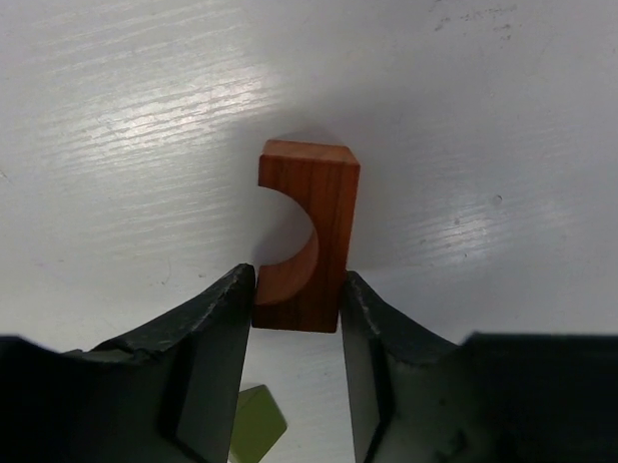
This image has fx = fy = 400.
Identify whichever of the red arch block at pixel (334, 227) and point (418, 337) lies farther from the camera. The red arch block at pixel (334, 227).
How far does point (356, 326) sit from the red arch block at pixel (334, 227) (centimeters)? 4 centimeters.
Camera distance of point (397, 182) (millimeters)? 146 millimeters.
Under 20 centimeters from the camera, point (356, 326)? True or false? True.
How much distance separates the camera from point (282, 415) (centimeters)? 19 centimeters.
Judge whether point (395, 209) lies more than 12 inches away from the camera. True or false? False.
